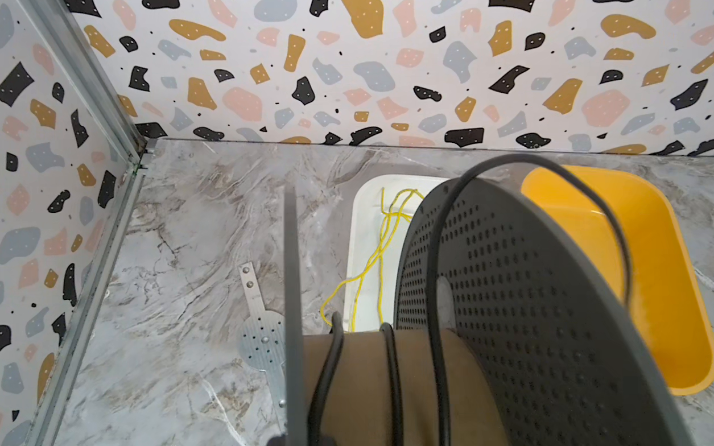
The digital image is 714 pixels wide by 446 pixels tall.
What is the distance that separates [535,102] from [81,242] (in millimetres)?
660

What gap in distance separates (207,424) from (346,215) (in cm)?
29.5

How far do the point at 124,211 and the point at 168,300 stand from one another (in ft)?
0.534

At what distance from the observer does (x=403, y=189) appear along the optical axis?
19.63 inches

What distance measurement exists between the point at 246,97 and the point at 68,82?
0.233 m

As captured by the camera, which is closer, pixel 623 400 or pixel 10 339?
pixel 623 400

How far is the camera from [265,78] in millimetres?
520

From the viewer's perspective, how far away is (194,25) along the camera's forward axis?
0.456 meters

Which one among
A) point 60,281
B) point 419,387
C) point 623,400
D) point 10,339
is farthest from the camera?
point 60,281

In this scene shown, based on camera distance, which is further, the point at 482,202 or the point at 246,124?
the point at 246,124

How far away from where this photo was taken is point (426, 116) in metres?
0.583

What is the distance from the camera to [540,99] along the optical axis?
1.853 ft

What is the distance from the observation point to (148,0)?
42.9 centimetres

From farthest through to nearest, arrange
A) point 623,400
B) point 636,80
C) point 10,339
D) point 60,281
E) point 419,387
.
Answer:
point 636,80, point 60,281, point 10,339, point 419,387, point 623,400

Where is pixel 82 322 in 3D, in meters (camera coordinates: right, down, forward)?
(-0.376, 0.127, 0.471)

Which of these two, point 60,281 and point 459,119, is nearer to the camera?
point 60,281

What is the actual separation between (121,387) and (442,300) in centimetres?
41.6

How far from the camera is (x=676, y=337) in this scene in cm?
44.5

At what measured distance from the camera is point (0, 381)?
0.368m

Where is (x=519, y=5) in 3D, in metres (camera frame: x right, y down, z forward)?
(0.173, -0.220, 0.461)

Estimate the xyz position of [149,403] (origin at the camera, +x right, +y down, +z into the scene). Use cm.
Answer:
(-23.4, 18.9, 39.2)

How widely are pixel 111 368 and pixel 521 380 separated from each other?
46.2 cm

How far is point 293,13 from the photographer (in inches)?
17.80
